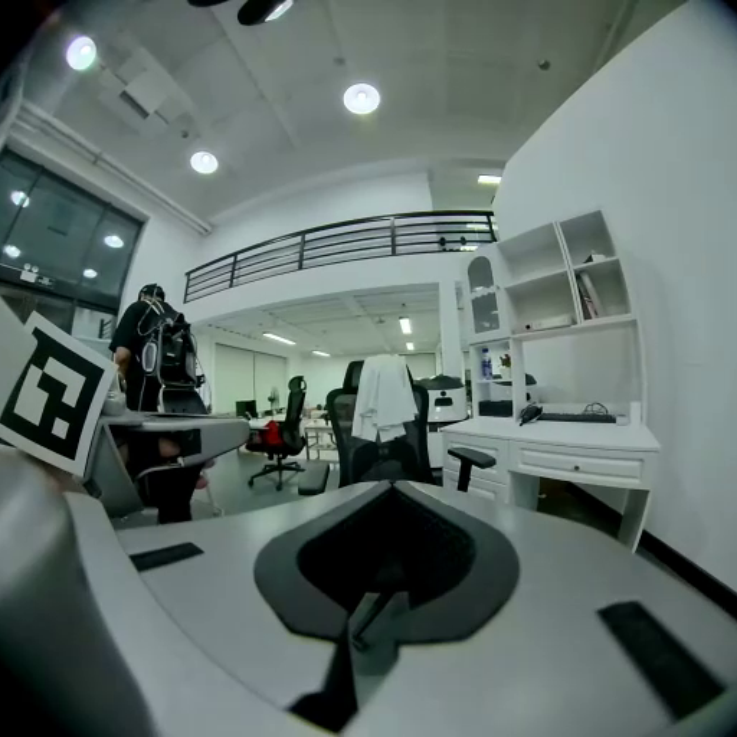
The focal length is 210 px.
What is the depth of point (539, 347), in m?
2.027
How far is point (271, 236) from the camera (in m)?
3.263
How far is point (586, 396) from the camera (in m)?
1.366
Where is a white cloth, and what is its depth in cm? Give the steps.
Location: (387, 405)
Edge pixels: (382, 441), (391, 355)
Apparent size = sqrt((391 - 382)^2 + (441 - 355)^2) = 86 px
Actual size: about 43.3 cm
Distance = focal length * actual size / apparent size = 210 * 43.3 / 86 = 105.7 cm
